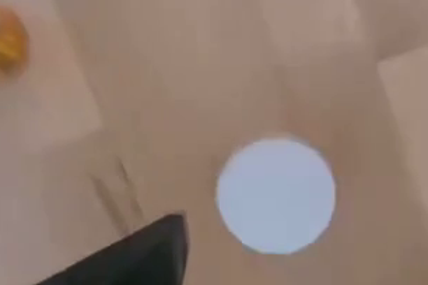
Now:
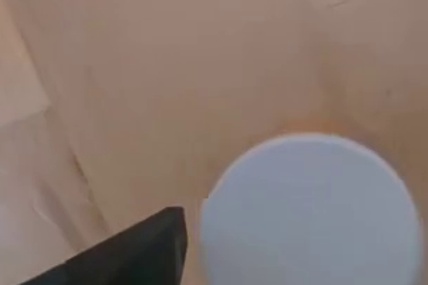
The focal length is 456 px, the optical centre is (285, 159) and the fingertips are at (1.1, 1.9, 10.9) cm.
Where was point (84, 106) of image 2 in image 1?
[127, 126]
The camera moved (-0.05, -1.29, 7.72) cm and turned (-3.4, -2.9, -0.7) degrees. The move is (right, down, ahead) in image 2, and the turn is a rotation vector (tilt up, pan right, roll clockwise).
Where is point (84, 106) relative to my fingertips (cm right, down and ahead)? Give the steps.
In image 1: (127, 126)
Lens distortion: small
Without the rotation = (127, 126) rotated by (3.4, 2.9, 0.7) degrees = (152, 98)
Shift in x = 152 − 84 = 68 px
Pixels from centre = 152 − 285 = -133 px
Depth = (focal length × move right − pixels from centre × move ahead) / shift = (456 × (-0.05) − (-133) × 7.72) / 68 = (-22.8 − (-1026.76)) / 68 = 1003.96 / 68 = 14.8 cm
Right of the camera = (x − centre x) × depth / focal length = (84 − 285) × 14.8 / 456 = -6.5 cm
Down from the camera = (y − centre y) × depth / focal length = (106 − 159) × 14.8 / 456 = -1.7 cm
Offset = (right, down, depth) − fingertips = (-6.5, -1.7, 14.8) − (1.1, 1.9, 10.9) = (-7.6, -3.6, 3.9) cm
Between the fingers? no
